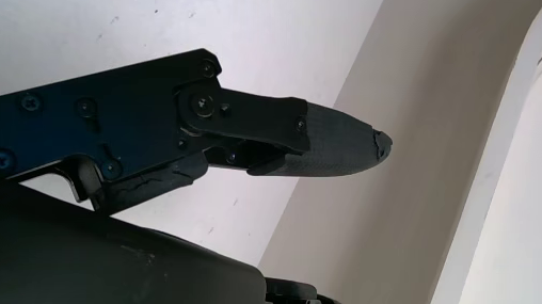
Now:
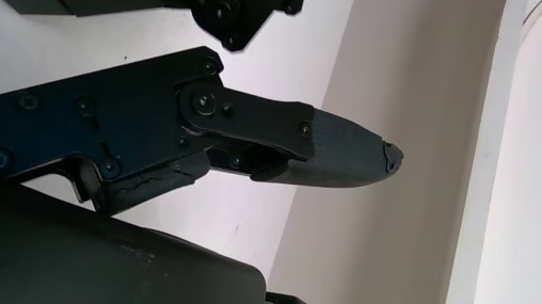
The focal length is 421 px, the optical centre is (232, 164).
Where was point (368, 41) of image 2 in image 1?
[388, 53]
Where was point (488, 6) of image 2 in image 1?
[509, 35]
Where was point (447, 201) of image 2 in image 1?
[444, 215]
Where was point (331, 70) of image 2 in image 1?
[348, 76]
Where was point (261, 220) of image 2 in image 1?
[261, 204]
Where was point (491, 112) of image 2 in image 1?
[498, 134]
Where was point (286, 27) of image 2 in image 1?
[310, 22]
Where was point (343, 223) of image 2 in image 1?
[339, 222]
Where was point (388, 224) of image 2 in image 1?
[383, 230]
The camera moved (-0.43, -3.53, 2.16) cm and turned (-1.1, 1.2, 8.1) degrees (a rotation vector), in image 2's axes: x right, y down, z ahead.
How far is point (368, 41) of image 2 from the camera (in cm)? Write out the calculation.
Same point in image 1: (388, 53)
Lens distortion: small
Corrected for the turn = (388, 53) rotated by (1.1, -1.2, -8.1) degrees = (361, 25)
Disparity in y = 25 - 41 = -16 px
Pixels from centre = 25 - 164 = -139 px
Depth = (focal length * move down - pixels from centre * move ahead) / disparity = (421 * (-3.53) - (-139) * 2.16) / (-16) = (-1486.13 - (-300.24)) / (-16) = -1185.89 / (-16) = 74.1 cm
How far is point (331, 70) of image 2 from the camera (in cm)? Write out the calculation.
Same point in image 1: (348, 76)
Lens distortion: small
Corrected for the turn = (348, 76) rotated by (1.1, -1.2, -8.1) degrees = (325, 53)
Disparity in y = 53 - 70 = -17 px
Pixels from centre = 53 - 164 = -111 px
Depth = (focal length * move down - pixels from centre * move ahead) / disparity = (421 * (-3.53) - (-111) * 2.16) / (-17) = (-1486.13 - (-239.76)) / (-17) = -1246.37 / (-17) = 73.3 cm
